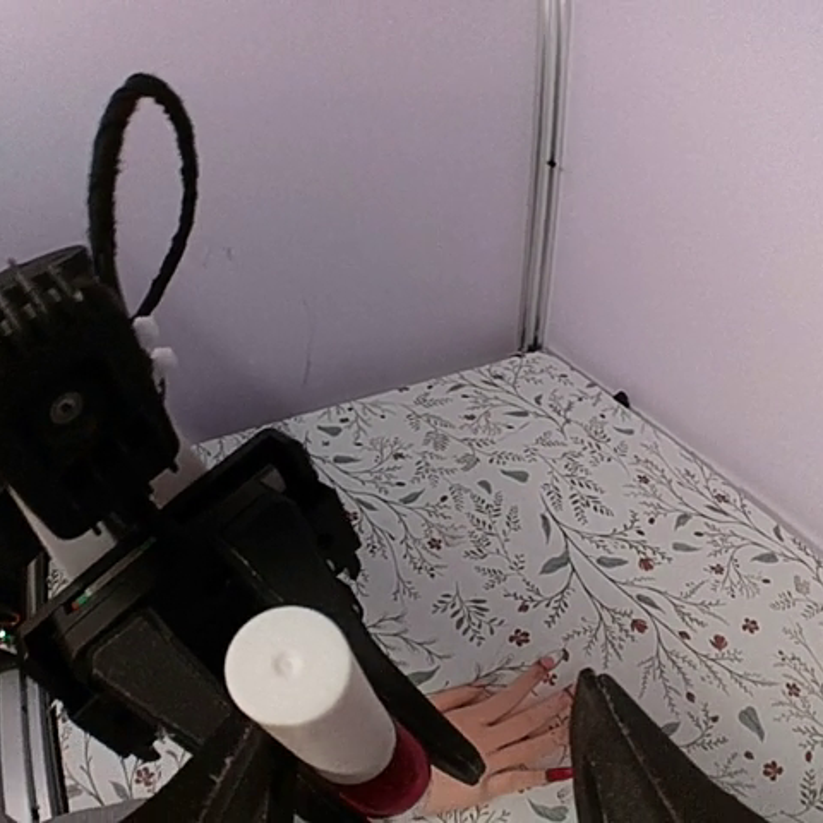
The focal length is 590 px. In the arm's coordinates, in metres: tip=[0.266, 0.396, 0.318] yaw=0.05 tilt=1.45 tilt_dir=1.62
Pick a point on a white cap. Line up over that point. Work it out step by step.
White cap: pixel (294, 676)
Going straight down, the gripper lands at: (430, 743)
Offset right in the image ~ -0.016 m
Offset up in the image ~ -0.016 m (as if seen from straight overhead; perspective puts the point's pixel above the landing spot)
Image right, in the arm's axes = (cos(yaw), sin(yaw)) = (cos(0.05), sin(0.05)) = (0.999, 0.050)
Image up, in the arm's axes = (-sin(yaw), cos(yaw)) = (-0.050, 0.999)
Move = offset right * image right + offset up * image up = -0.016 * (0.999, 0.050) + (-0.016) * (-0.050, 0.999) = (-0.015, -0.017) m
Goal = tip + move = (0.266, 0.396) + (-0.015, -0.017) = (0.251, 0.379) m
Length of the move = sqrt((-0.015)**2 + (-0.017)**2) = 0.023 m
Lined up before the move (within 0.02 m)? 0.023 >= 0.02, so no
